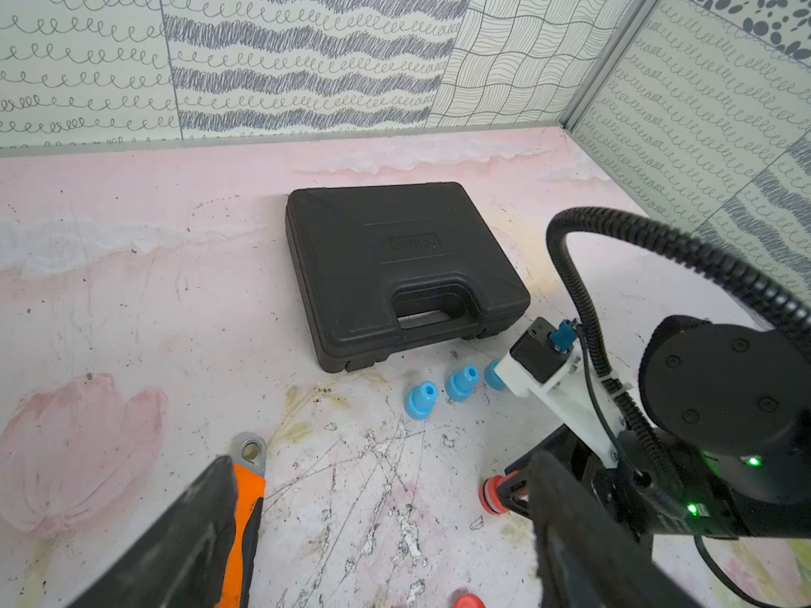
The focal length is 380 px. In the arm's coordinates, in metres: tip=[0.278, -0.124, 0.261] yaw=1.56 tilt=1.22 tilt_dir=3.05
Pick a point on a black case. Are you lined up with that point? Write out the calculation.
Black case: at (395, 250)
Where the gripper would land, going straight down: (306, 578)
Error right in the image ≈ 0.054 m
Error up in the image ≈ 0.249 m
Image right, in the arm's axes = (cos(yaw), sin(yaw)) = (cos(1.56), sin(1.56)) = (0.011, 1.000)
Image up, in the arm's axes = (-sin(yaw), cos(yaw)) = (-1.000, 0.011)
Move = error right × image right + error up × image up = 0.054 × (0.011, 1.000) + 0.249 × (-1.000, 0.011) = (-0.248, 0.057) m
Goal = tip + move = (0.278, -0.124) + (-0.248, 0.057) = (0.030, -0.067) m
Length of the move = √((-0.248)² + 0.057²) = 0.254 m
Lined up (within 0.02 m)? 0.254 ≥ 0.02, so no
